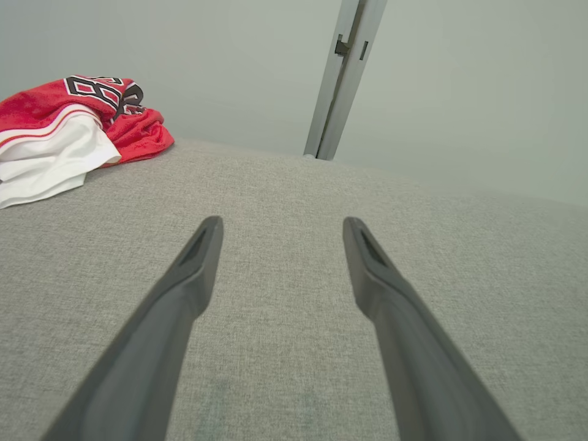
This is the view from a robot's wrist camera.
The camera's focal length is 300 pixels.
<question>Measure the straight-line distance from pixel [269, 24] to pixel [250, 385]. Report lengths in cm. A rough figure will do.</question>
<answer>About 60 centimetres, straight-line.</answer>
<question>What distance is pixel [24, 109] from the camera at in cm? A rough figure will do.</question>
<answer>26 centimetres, roughly.</answer>
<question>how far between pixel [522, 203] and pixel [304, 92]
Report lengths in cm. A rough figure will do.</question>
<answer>44 centimetres or so.</answer>
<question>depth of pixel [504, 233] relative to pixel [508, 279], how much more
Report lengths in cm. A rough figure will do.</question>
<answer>It's 7 centimetres farther away.</answer>
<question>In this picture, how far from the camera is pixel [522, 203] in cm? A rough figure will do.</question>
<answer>About 45 centimetres.</answer>
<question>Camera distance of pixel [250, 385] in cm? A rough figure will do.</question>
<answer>Close to 16 centimetres.</answer>
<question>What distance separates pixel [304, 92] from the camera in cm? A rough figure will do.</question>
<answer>Roughly 63 centimetres.</answer>
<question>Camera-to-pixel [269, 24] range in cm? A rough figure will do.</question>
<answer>Roughly 54 centimetres from the viewpoint.</answer>
